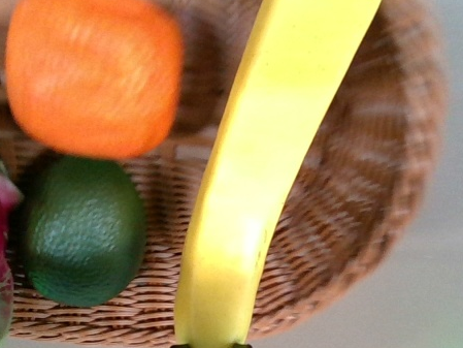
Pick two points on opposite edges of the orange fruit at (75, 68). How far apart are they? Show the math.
True span ≈ 6.8 cm
Endpoints: (5, 60), (180, 80)
Span in pixels = √((180 − 5)² + (80 − 60)²) = 176 px
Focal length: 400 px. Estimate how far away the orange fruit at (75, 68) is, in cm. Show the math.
Depth = focal length × true span / span in pixels = 400 × 6.8 / 176 = 15.5 cm
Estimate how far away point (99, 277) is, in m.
0.20
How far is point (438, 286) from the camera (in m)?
0.33
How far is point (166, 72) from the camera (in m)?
0.16
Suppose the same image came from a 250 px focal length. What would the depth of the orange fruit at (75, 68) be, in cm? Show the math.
Depth = focal length × true span / span in pixels = 250 × 6.8 / 176 = 9.7 cm
